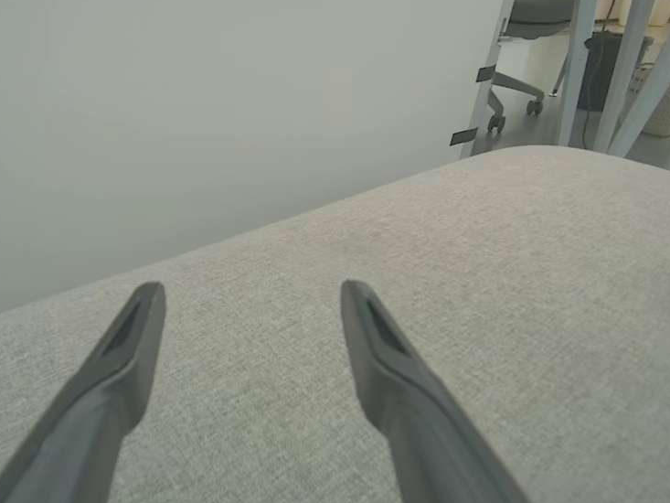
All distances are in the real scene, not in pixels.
Point (505, 341) and point (438, 15) sit about 53 cm from each other.
Between point (657, 479) and point (288, 408), the distance is 12 cm.
The vector from point (603, 60) to point (627, 315) has a length of 121 cm.
The distance between the lens and point (603, 60) is 122 cm.
In camera coordinates, point (627, 315) has a depth of 23 cm.
Of point (505, 341) and point (668, 238), nearest the camera position is point (505, 341).
